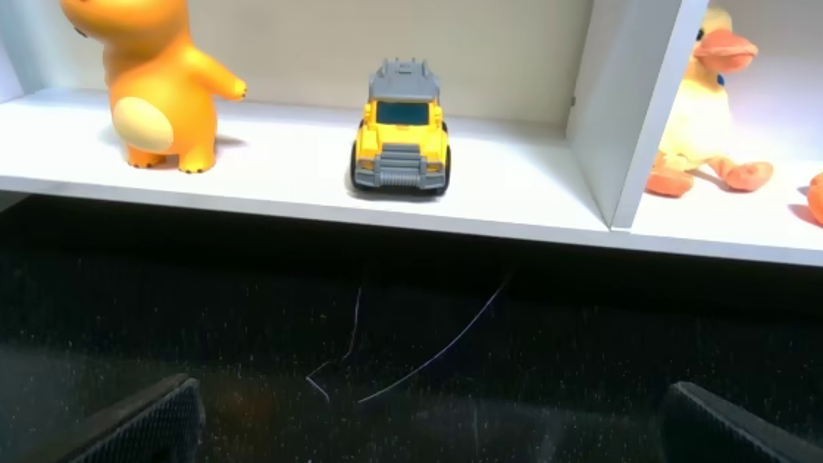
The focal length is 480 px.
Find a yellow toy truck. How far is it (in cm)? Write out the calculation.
Location: (400, 159)
Edges: (360, 123), (445, 128)
Span in the image = sqrt((445 - 360)^2 + (128 - 123)^2) = 85 px
Real span: about 5.3 cm
Depth = focal length * real span / span in the image = 480 * 5.3 / 85 = 29.9 cm
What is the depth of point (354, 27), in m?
0.420
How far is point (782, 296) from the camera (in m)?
0.391
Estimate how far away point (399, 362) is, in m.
0.318
